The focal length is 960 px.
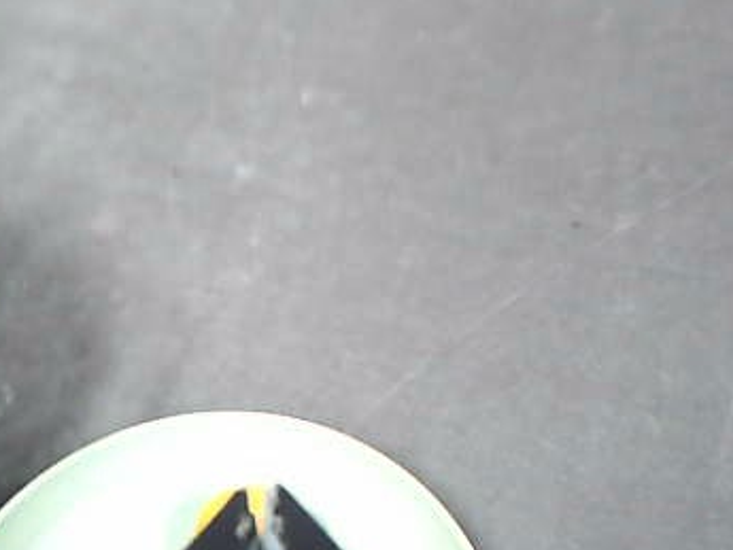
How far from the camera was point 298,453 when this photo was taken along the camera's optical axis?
1.284ft

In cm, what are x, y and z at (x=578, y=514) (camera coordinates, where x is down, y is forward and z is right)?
(9.7, 39.5, 8.5)

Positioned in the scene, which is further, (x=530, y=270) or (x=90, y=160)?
(x=90, y=160)

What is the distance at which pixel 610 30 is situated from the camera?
26.68 inches

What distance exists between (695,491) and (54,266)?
1.078 feet

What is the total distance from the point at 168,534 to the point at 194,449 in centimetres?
3.7

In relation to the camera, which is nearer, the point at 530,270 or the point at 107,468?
the point at 107,468

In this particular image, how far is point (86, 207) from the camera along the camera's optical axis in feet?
1.77

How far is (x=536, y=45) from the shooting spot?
66.4 cm

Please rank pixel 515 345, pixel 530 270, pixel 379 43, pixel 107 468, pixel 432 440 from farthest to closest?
pixel 379 43 > pixel 530 270 > pixel 515 345 > pixel 432 440 > pixel 107 468

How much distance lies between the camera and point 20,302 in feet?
1.57

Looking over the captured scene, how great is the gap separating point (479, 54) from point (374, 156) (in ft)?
0.43

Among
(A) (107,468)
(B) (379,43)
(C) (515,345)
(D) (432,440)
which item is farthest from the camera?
(B) (379,43)

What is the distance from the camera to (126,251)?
1.677 feet

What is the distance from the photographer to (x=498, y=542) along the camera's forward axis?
15.13 inches

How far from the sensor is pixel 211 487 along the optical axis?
0.39 m

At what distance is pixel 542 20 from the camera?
0.69m

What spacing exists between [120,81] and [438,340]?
30.8 cm

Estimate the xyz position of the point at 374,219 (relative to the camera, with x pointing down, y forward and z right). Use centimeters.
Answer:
(-3.0, 53.2, 0.4)

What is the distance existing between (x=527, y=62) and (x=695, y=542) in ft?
1.18

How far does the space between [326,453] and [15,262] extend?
222 millimetres

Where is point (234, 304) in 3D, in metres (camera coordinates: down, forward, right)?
(0.015, 0.482, -0.067)

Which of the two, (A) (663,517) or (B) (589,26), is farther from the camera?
(B) (589,26)
